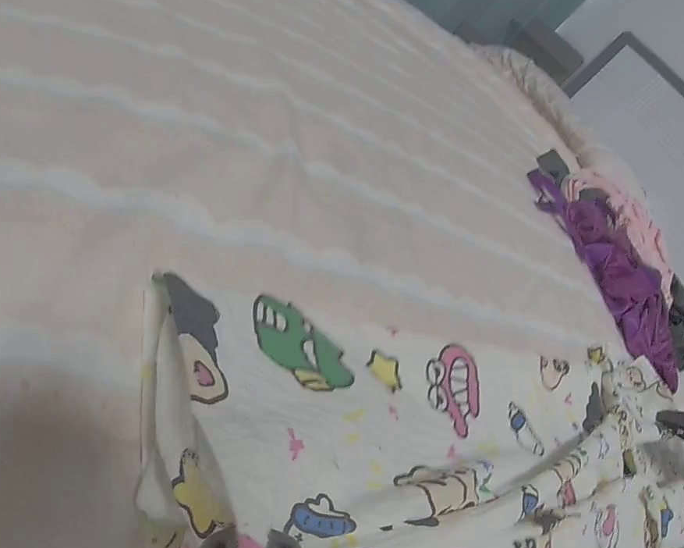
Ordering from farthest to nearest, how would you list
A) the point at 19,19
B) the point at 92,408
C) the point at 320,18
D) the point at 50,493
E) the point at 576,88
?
the point at 576,88 > the point at 320,18 > the point at 19,19 > the point at 92,408 > the point at 50,493

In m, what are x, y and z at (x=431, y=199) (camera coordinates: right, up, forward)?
(0.076, 0.062, 0.345)

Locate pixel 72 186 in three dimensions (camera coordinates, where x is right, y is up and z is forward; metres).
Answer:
(-0.113, 0.041, 0.148)

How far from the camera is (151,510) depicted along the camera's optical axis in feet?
0.319

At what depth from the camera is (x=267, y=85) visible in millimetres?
298

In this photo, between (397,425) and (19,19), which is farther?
(19,19)

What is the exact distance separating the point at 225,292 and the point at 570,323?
0.371m

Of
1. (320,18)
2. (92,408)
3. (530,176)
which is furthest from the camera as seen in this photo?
(530,176)

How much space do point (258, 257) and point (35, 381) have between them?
112 mm

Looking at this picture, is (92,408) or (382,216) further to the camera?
(382,216)

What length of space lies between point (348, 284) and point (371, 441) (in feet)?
0.285

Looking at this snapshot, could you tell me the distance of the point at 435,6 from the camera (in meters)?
1.431

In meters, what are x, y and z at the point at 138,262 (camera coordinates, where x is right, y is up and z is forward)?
(-0.080, 0.006, 0.147)

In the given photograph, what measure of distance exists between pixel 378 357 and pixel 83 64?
236 millimetres

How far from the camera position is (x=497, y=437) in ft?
0.682

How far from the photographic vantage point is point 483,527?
0.498ft

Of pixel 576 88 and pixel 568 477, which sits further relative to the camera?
pixel 576 88

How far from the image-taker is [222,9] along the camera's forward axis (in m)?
0.351

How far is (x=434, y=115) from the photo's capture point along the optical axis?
498 millimetres

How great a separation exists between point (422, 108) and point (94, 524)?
0.513 m

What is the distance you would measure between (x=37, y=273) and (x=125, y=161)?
3.05 inches

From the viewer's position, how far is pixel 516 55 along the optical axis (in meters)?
1.280

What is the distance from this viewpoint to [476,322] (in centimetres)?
27.7
